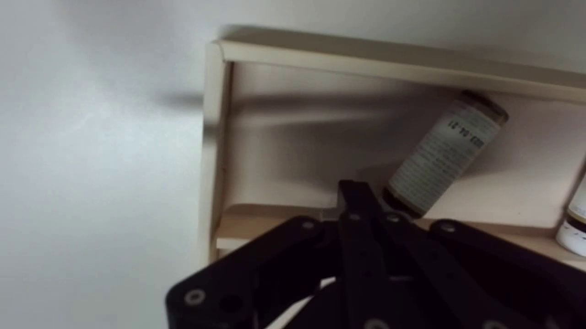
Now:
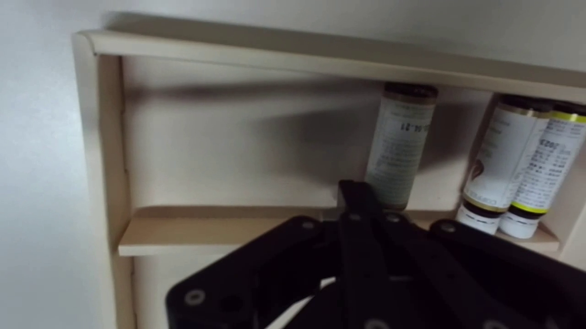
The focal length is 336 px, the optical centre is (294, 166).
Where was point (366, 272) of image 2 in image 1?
on the gripper
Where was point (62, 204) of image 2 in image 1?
[163, 198]
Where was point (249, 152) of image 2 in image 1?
[336, 157]
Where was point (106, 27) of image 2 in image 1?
[222, 38]
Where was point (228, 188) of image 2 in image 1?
[312, 191]
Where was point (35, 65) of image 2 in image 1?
[159, 71]
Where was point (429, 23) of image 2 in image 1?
[522, 36]
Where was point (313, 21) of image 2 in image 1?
[409, 34]
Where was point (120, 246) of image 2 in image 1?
[216, 239]
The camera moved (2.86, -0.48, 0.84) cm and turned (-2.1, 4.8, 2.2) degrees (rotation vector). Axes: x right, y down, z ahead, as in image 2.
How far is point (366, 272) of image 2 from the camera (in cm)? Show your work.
Match in image 1: it moves with the camera, so can't triangulate
Depth by eye ≈ 8.9 cm
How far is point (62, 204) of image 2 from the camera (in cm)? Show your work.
Match in image 1: (163, 198)
Lens distortion: small
Corrected for the turn = (163, 198) rotated by (2.1, -4.8, -2.2) degrees = (131, 192)
Parallax in x = 131 − 62 = 69 px
Pixels from centre = 131 − 294 = -163 px
Depth = (focal length × move right − pixels from centre × move ahead) ÷ parallax = (336 × 2.86 − (-163) × 0.84) ÷ 69 = (960.96 − (-136.92)) ÷ 69 = 1097.88 ÷ 69 = 15.9 cm
